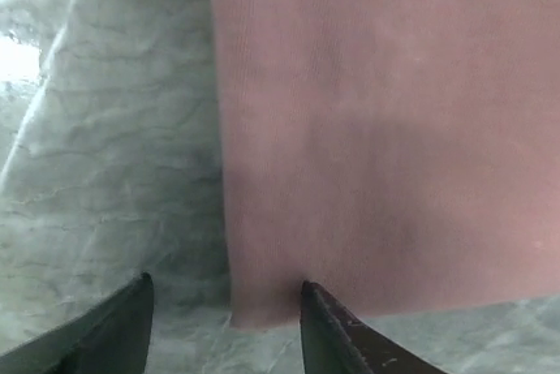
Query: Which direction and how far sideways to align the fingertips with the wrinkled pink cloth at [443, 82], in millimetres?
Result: 56 mm right, more or less.
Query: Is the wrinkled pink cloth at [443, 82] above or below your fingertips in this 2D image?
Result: In the 2D image, the wrinkled pink cloth at [443, 82] is above the fingertips.
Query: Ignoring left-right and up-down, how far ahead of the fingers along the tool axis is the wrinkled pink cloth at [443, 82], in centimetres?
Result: Approx. 3.1 cm.
